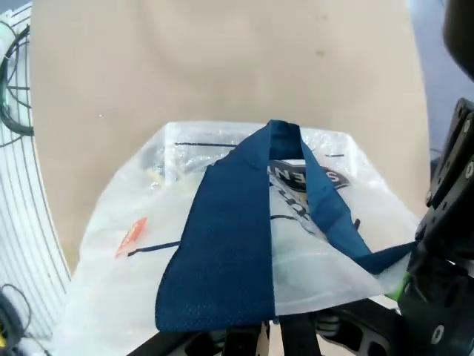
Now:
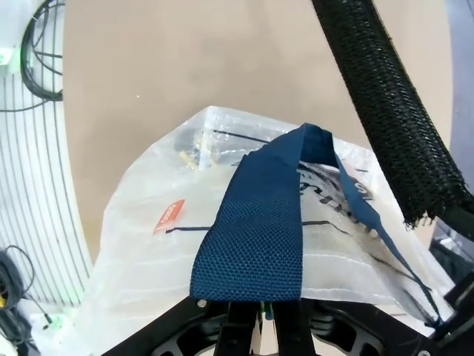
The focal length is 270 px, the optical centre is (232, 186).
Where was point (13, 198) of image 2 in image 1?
[3, 237]
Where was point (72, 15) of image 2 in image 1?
[37, 48]
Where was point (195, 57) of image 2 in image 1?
[154, 71]
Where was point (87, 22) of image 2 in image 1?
[51, 52]
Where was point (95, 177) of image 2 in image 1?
[71, 203]
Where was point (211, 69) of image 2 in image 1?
[170, 81]
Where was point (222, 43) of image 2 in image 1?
[178, 54]
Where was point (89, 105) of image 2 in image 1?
[59, 132]
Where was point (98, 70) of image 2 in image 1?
[65, 97]
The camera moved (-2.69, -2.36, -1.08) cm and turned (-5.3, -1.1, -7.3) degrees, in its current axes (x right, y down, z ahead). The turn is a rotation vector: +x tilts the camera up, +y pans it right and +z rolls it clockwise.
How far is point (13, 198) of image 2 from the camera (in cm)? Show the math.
Match in image 1: (3, 237)
Lens distortion: too large to triangulate
Depth ~ 53.6 cm
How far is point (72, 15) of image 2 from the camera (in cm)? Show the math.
Match in image 1: (37, 48)
Lens distortion: too large to triangulate
Depth ~ 28.4 cm
